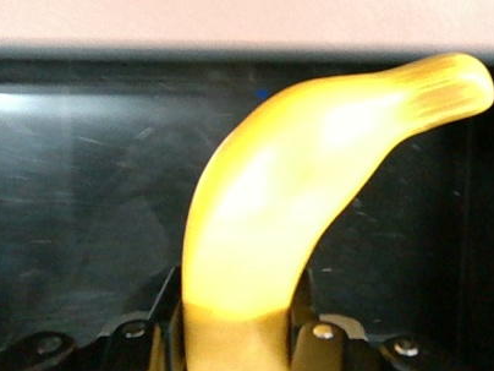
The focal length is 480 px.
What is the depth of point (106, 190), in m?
0.231
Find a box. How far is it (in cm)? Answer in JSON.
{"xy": [22, 202], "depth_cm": 23.2}
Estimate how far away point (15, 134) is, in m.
0.230
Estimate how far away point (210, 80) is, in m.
0.226
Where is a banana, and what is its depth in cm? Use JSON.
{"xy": [292, 202], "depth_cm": 12.7}
